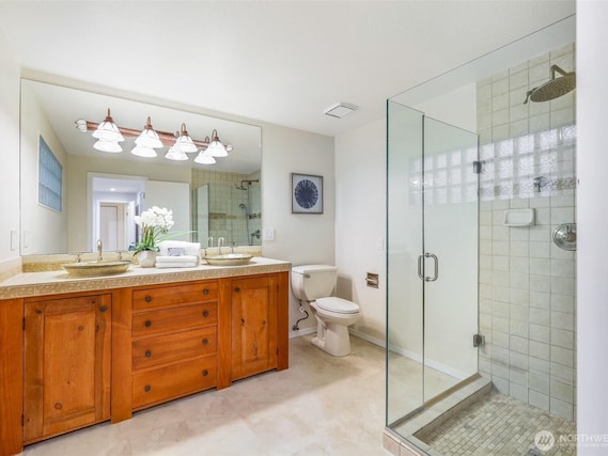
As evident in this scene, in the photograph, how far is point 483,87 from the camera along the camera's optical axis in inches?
82.3

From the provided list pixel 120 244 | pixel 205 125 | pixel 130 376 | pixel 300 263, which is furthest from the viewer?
pixel 300 263

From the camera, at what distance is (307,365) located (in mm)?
2410

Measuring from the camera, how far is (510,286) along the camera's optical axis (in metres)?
1.99

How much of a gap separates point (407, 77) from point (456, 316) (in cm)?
181

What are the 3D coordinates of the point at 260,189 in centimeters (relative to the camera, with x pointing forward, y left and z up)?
(279, 44, 38)

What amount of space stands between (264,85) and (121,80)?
3.34ft

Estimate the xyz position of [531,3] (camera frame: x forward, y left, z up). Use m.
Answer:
(1.41, -1.08, 1.07)

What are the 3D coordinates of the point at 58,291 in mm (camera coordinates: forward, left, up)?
(1466, 1328, -340)

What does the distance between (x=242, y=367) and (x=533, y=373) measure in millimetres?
1951

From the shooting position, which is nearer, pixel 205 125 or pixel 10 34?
pixel 10 34

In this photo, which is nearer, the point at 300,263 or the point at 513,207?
the point at 513,207

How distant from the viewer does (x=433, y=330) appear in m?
2.21

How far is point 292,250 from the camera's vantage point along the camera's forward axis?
9.87 feet

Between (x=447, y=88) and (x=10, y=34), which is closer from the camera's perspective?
(x=10, y=34)

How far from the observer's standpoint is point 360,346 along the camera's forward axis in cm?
285

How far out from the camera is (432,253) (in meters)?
2.11

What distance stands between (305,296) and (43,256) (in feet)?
6.79

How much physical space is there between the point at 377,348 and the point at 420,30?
257 centimetres

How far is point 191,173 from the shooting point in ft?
8.06

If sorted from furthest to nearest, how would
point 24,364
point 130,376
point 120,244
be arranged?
point 120,244
point 130,376
point 24,364

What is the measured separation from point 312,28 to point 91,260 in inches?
83.2

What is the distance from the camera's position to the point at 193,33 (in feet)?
5.01
